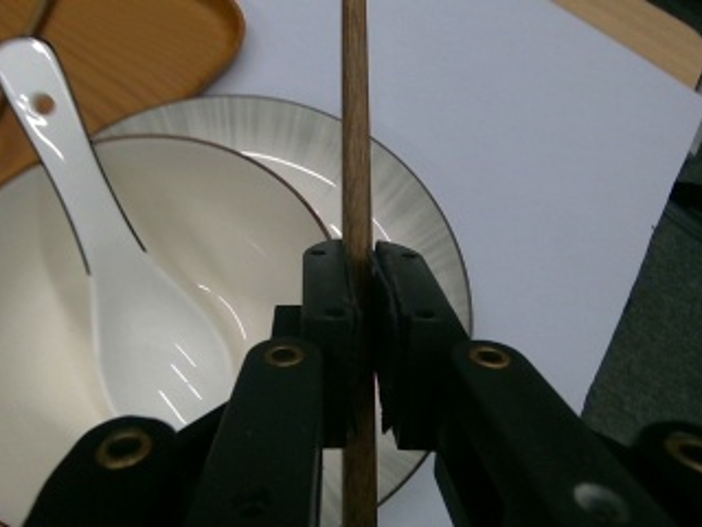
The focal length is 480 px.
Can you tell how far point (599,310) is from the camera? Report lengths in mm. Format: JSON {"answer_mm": 243}
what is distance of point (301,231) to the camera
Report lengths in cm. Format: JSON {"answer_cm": 15}
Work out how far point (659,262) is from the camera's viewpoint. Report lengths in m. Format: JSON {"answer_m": 1.11}
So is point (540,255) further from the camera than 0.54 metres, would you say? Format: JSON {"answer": false}
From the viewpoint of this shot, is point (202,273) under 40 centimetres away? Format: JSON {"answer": true}
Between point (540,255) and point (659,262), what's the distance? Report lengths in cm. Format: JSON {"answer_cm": 104}
